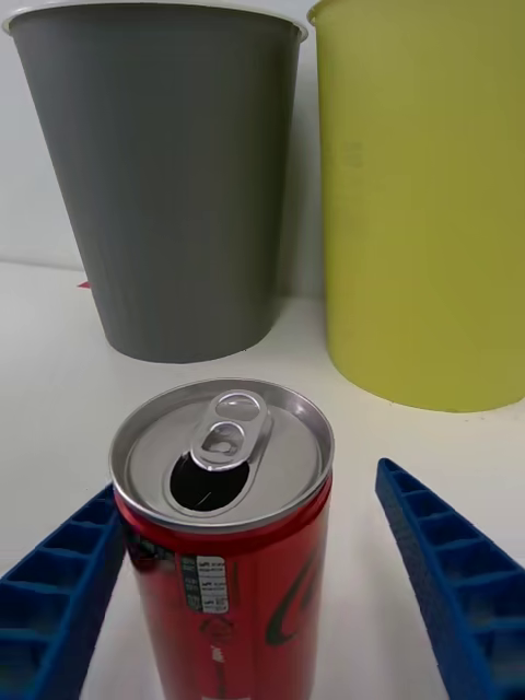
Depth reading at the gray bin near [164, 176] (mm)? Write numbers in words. Two hundred sixty-nine millimetres.
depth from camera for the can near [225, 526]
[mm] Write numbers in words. Eighty millimetres.
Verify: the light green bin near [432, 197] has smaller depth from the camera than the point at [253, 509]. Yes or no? No.
